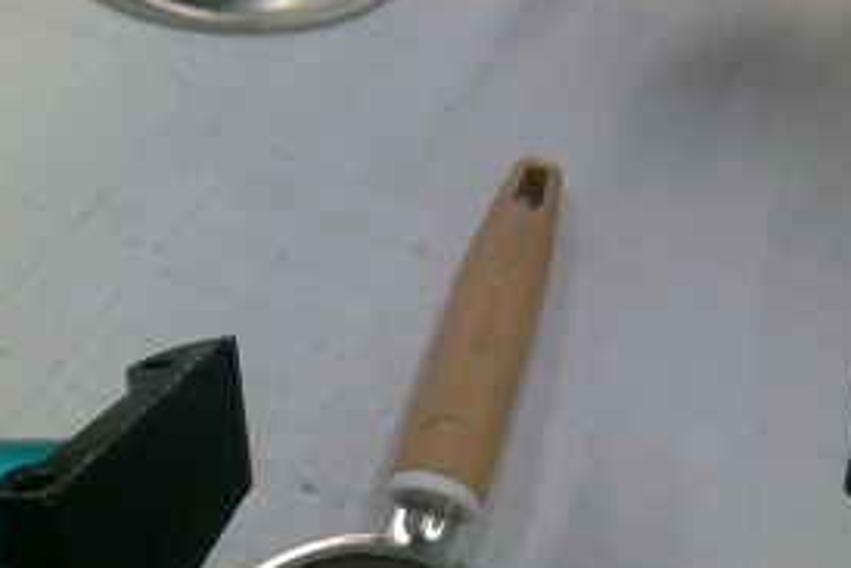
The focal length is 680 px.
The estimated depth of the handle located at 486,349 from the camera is 17 centimeters.
